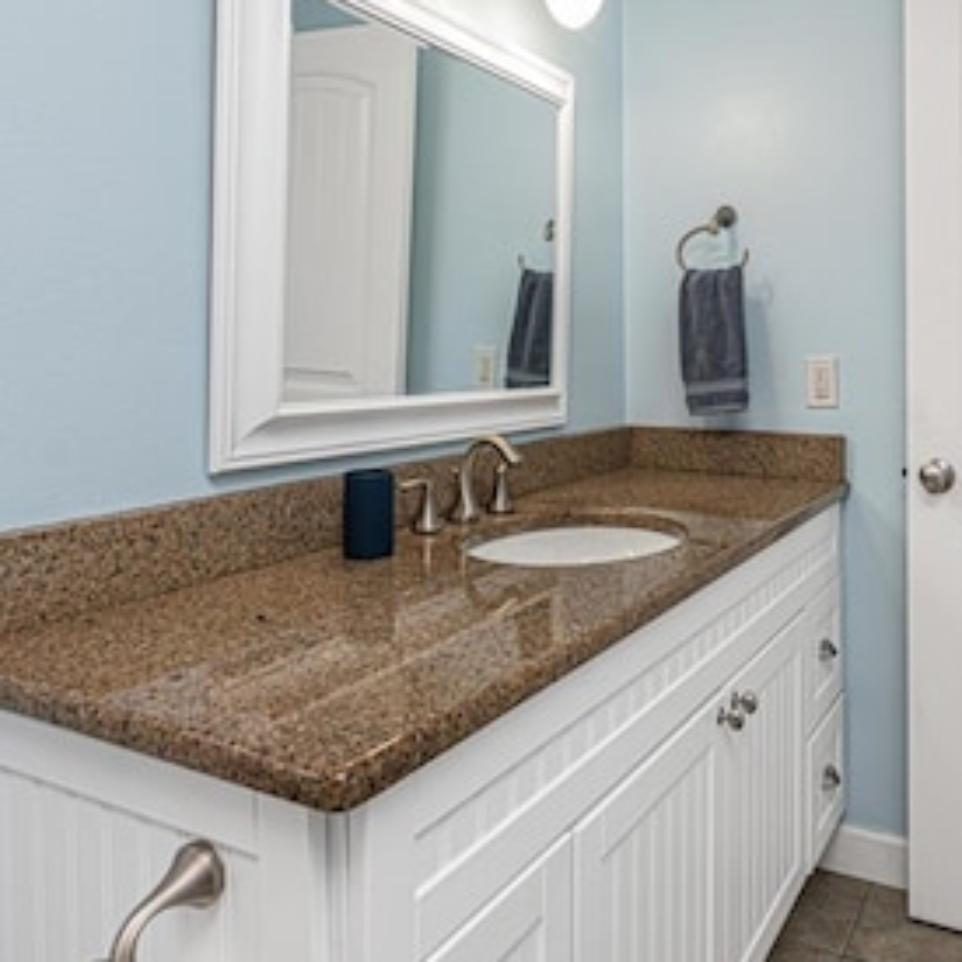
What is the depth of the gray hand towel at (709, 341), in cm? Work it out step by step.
Endpoints: (708, 268), (717, 415)
Physical size ≈ 32.9 cm
Size in pixels = √((717 − 708)² + (415 − 268)²) = 147 px
Focal length ≈ 940 px
Distance = focal length × physical size ÷ size in pixels = 940 × 32.9 ÷ 147 = 210.4 cm
